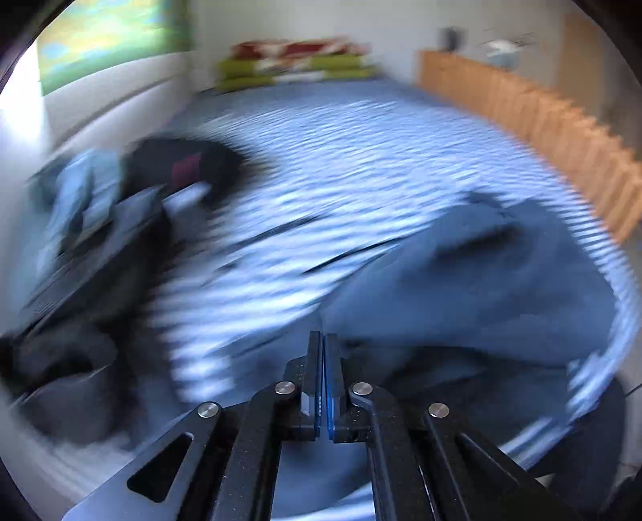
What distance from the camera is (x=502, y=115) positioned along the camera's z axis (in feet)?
2.148

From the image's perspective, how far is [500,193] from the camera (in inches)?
13.55

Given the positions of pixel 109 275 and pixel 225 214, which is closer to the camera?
pixel 109 275

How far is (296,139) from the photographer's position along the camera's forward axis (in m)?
0.456

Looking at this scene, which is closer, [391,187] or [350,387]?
[350,387]

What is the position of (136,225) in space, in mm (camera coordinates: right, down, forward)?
(-195, -51, 205)

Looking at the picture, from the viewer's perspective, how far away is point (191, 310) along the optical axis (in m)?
0.235

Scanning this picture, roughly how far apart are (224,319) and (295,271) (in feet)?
0.294

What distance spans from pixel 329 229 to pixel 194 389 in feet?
0.753

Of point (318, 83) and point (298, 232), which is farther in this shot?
point (318, 83)

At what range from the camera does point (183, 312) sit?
0.233 meters

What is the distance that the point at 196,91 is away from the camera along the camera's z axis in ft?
3.756

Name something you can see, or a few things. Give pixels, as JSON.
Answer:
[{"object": "pants", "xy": [482, 289]}]

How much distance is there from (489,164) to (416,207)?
0.281 metres

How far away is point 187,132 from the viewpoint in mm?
585

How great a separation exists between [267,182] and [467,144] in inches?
18.41

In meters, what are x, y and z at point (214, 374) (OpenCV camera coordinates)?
(-0.094, 0.088, 0.190)

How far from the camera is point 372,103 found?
0.619 metres
